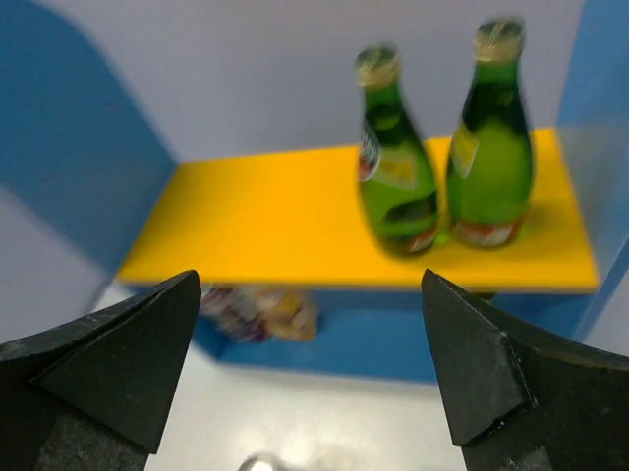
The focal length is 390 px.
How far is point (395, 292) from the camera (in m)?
0.637
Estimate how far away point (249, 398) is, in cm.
60.0
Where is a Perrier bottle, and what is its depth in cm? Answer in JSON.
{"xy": [396, 176], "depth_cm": 28.6}
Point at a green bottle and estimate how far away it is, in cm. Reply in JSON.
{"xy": [489, 172], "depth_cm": 27.8}
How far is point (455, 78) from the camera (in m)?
0.544
